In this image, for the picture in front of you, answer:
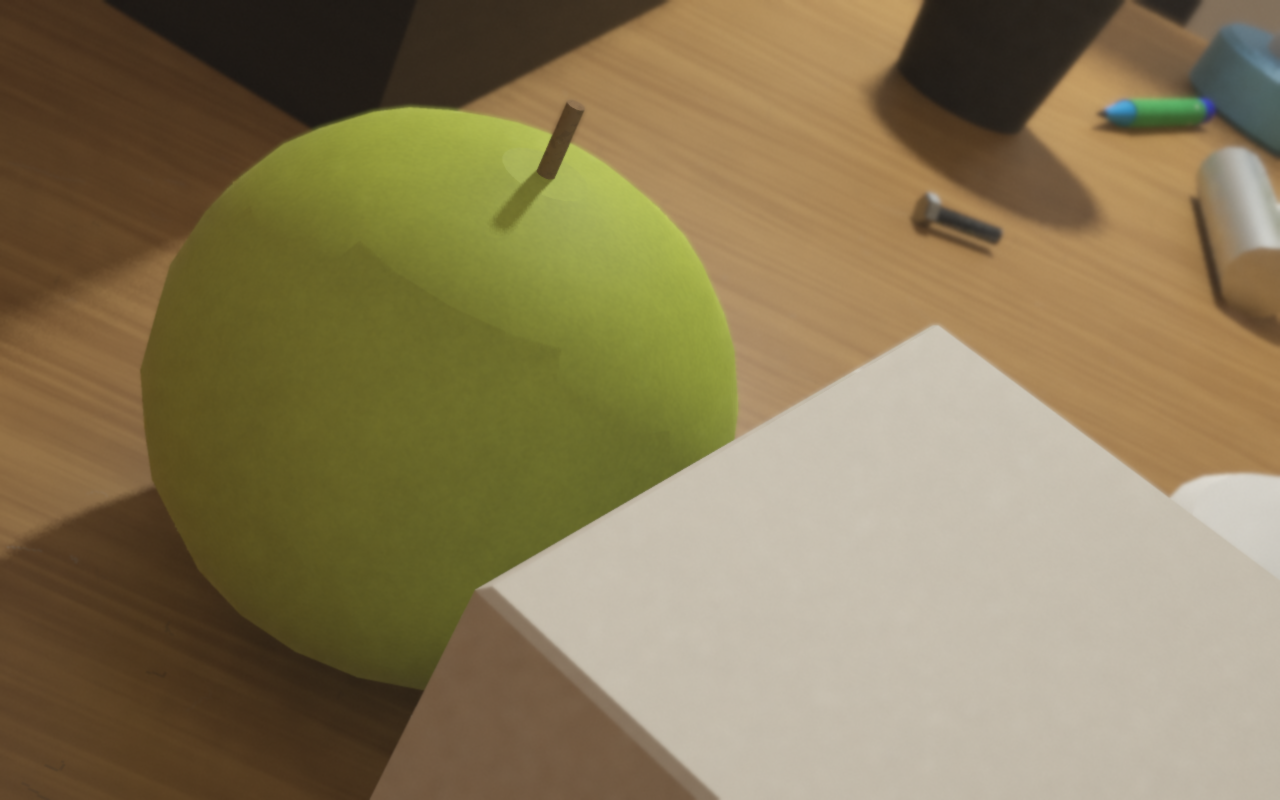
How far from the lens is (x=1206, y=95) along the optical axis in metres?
0.722

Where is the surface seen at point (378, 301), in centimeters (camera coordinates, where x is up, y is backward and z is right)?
(1.1, -15.7, -3.0)

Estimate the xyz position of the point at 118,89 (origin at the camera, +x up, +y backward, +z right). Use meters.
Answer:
(0.066, -0.295, -0.111)

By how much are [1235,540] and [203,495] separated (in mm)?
198

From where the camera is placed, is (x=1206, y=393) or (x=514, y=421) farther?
(x=1206, y=393)

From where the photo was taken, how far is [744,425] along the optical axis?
295 millimetres

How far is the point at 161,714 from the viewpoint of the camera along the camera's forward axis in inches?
7.13

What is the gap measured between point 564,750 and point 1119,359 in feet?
1.120

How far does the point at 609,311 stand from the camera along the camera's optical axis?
0.165m

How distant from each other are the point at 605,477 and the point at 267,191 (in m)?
0.055

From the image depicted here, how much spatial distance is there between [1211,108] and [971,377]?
0.578m

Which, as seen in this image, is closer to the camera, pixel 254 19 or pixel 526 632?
pixel 526 632

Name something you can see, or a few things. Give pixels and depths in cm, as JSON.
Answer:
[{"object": "marker", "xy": [1158, 112], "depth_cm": 62.8}]

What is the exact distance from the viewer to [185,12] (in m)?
0.315

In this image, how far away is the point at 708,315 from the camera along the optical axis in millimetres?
181

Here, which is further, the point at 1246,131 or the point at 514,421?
the point at 1246,131

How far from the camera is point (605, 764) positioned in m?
0.103

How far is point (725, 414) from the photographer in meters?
0.183
